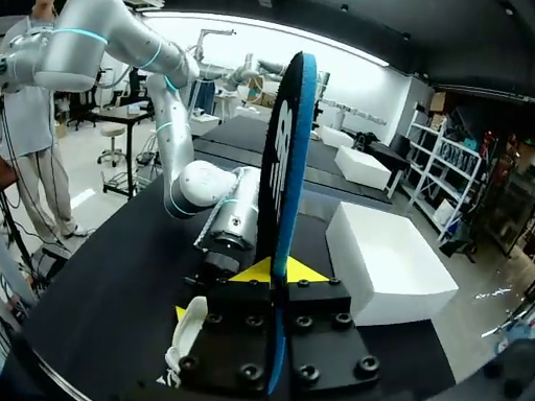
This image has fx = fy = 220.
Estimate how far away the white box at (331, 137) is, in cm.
248.5
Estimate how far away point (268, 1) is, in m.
3.38
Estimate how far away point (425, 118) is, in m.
4.14
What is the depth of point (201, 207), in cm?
45.4
